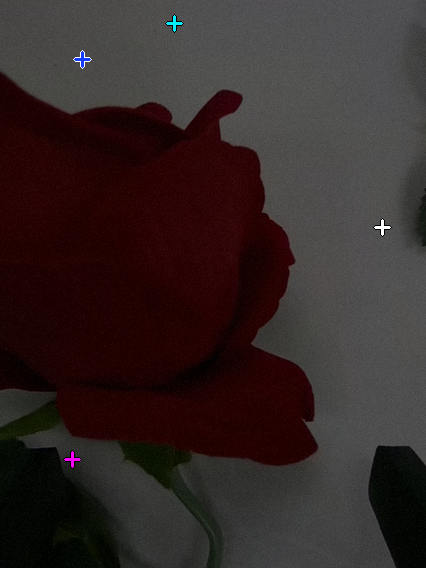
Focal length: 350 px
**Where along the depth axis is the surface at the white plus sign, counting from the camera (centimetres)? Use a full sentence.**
The distance between the lens and the surface at the white plus sign is 12.9 cm.

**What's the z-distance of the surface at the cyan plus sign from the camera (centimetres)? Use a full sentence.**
From where the picture was taken, the surface at the cyan plus sign is about 12.4 cm away.

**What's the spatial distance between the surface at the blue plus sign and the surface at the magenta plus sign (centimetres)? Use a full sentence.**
The estimated distance from the surface at the magenta plus sign to the surface at the blue plus sign is 13.6 cm.

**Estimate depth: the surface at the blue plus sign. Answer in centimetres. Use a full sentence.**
The surface at the blue plus sign appears at a camera distance of 12.0 cm.

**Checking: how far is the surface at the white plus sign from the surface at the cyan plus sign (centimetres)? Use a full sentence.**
In the real scene, the surface at the white plus sign and the surface at the cyan plus sign are separated by 10.6 cm, point to point.

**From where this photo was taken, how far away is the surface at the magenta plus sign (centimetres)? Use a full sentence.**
The depth of the surface at the magenta plus sign is 11.3 cm.

